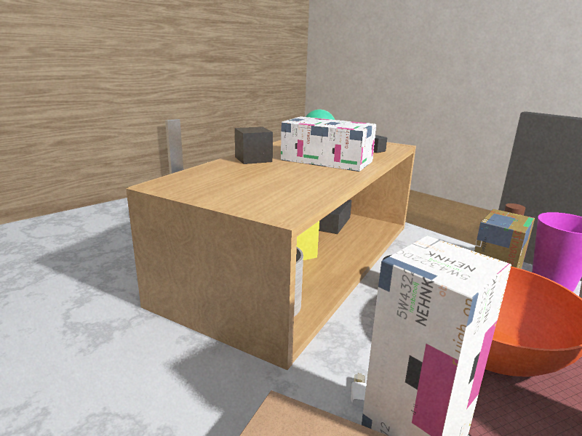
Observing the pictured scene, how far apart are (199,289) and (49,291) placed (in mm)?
275

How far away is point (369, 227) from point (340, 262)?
177 millimetres

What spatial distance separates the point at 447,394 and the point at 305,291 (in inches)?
13.39

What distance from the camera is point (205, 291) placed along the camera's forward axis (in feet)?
1.71

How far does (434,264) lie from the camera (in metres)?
0.32

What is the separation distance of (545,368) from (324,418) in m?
0.25

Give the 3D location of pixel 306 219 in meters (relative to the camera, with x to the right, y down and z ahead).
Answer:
(0.017, 0.001, 0.456)

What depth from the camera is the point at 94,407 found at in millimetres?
434

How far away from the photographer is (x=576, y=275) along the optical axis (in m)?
0.65

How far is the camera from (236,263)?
479 millimetres

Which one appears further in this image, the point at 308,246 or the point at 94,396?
the point at 308,246

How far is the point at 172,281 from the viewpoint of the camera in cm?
54.7

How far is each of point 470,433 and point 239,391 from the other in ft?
0.79

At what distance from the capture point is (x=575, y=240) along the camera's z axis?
2.053ft

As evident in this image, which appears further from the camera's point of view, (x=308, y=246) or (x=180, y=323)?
(x=308, y=246)

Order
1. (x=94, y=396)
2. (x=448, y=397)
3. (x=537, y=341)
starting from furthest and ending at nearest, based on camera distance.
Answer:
(x=537, y=341)
(x=94, y=396)
(x=448, y=397)

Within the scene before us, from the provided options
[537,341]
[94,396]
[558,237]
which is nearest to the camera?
[94,396]

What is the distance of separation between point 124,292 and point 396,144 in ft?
1.88

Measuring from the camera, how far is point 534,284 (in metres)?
0.57

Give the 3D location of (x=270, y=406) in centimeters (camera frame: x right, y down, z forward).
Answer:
(-1.8, 17.2, 38.0)

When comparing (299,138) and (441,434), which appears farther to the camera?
(299,138)

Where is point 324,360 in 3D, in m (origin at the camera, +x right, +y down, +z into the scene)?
(0.041, 0.175, 0.509)

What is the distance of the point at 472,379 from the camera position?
339mm
